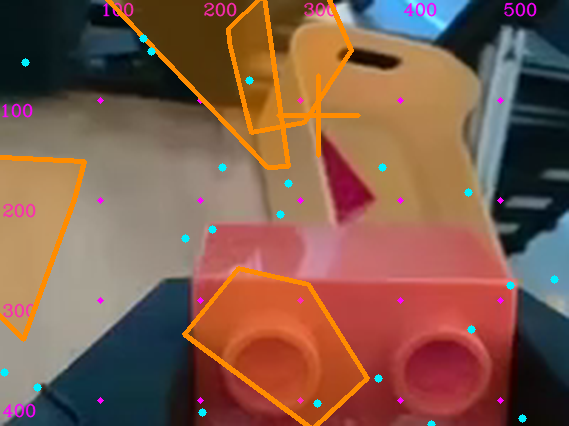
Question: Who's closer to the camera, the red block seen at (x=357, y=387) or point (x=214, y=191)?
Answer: The red block seen at (x=357, y=387)

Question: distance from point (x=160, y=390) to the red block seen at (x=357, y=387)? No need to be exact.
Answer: 26 mm

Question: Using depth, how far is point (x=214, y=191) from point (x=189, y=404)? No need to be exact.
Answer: 480 mm

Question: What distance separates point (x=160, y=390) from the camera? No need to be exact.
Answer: 75 mm

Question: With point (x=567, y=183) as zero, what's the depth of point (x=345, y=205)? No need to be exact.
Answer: -208 mm

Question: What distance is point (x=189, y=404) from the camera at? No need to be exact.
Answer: 84 mm

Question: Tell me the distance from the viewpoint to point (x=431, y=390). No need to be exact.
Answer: 92 mm

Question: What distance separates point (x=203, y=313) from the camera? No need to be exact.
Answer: 90 mm

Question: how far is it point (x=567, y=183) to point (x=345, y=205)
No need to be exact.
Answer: 292 mm

